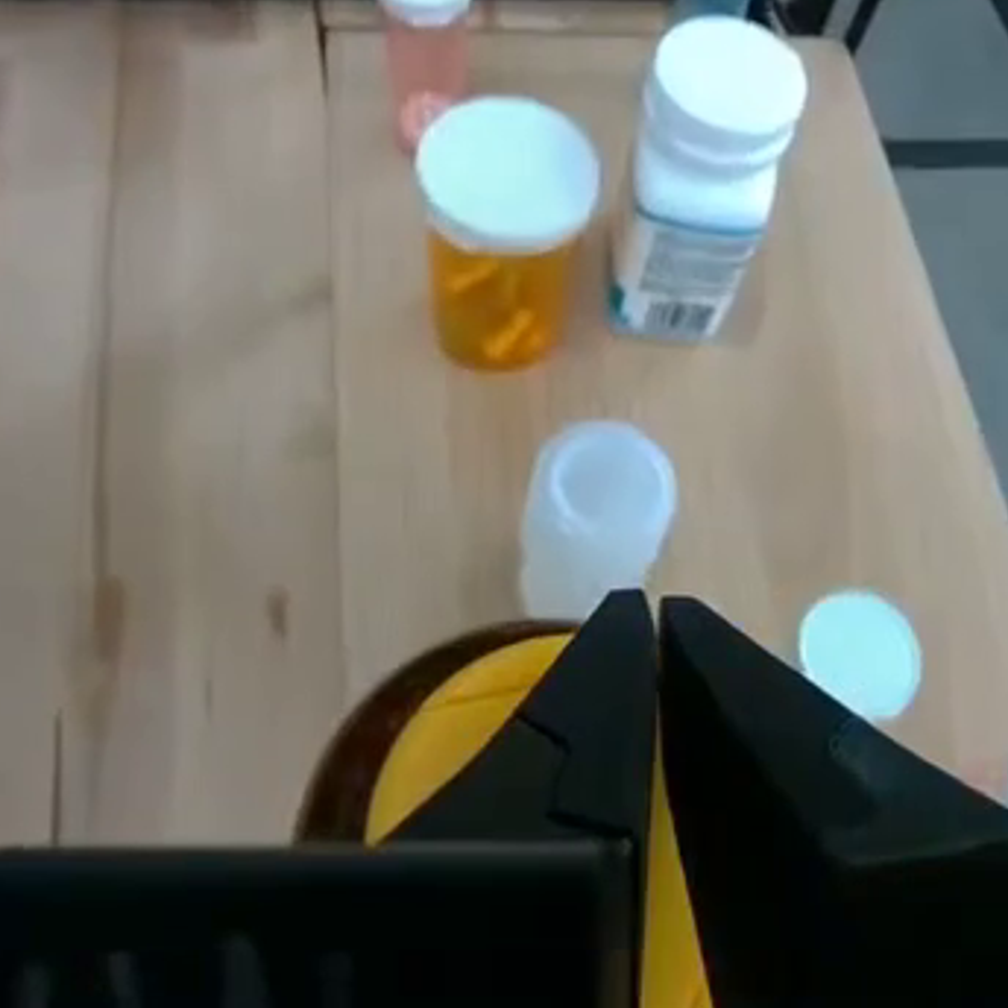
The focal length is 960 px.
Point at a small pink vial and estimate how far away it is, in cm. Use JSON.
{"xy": [432, 21], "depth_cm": 29.0}
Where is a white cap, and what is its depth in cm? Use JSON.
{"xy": [505, 153], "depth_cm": 23.4}
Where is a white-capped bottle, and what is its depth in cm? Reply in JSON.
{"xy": [725, 86], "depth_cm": 23.6}
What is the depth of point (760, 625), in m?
0.262
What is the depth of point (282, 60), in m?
0.529
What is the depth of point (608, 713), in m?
0.077
